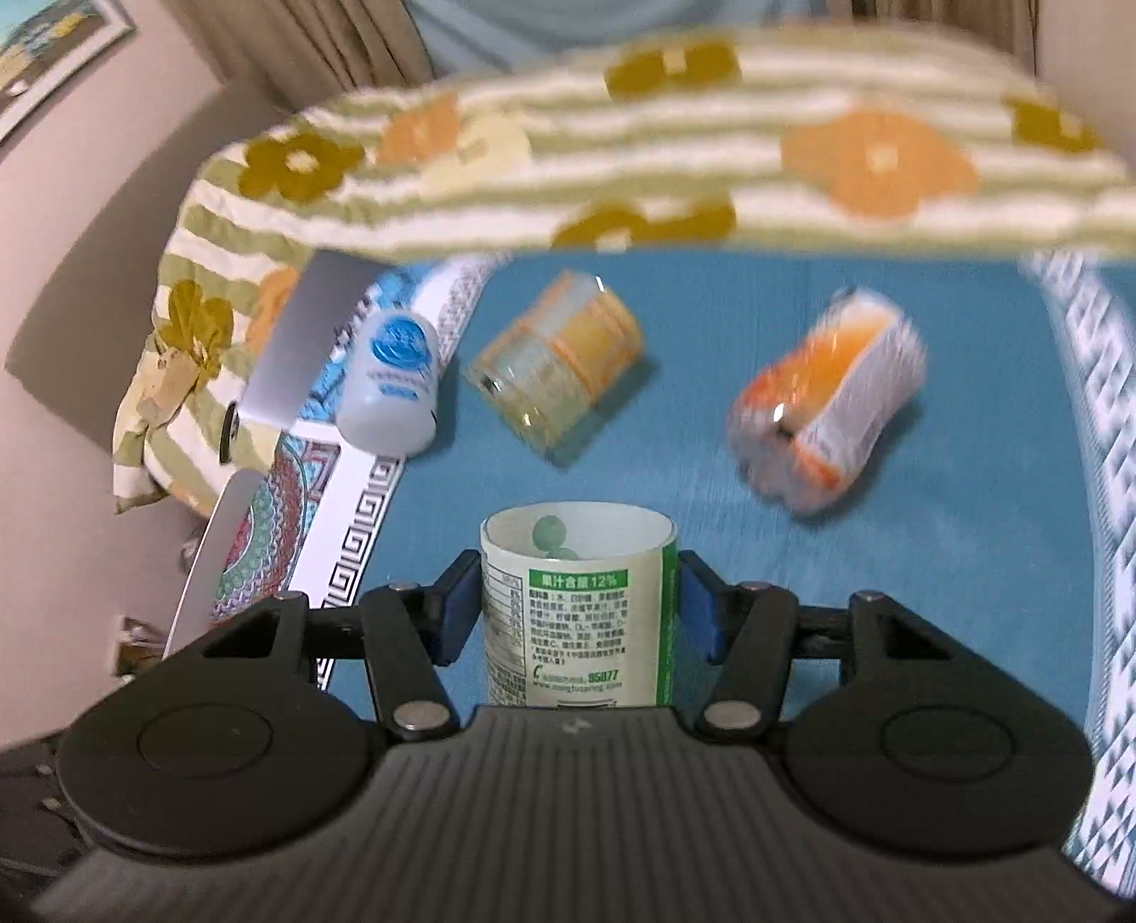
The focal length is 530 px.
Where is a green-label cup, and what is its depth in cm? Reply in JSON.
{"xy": [577, 581], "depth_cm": 11.3}
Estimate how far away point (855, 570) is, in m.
0.202
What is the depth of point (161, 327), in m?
0.896
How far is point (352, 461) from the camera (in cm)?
34.0
